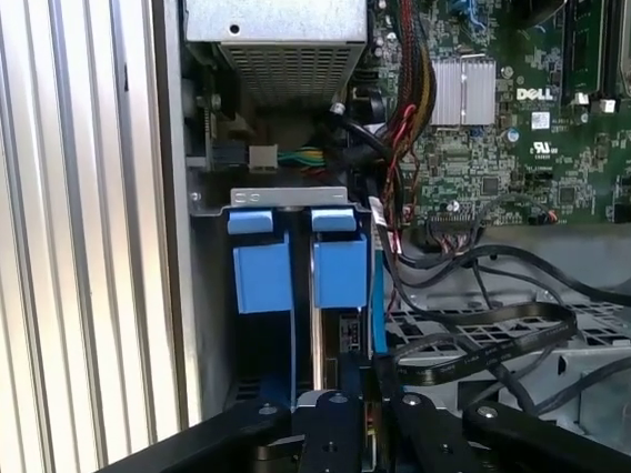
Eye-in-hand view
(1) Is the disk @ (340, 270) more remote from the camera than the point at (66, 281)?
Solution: nope
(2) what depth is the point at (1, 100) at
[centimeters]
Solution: 29.6 centimeters
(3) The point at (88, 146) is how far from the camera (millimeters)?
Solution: 303 millimeters
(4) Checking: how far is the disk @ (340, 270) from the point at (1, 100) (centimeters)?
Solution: 27.2 centimeters
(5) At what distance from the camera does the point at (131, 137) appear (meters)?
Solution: 0.305 meters
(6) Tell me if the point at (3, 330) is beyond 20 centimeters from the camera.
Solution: yep
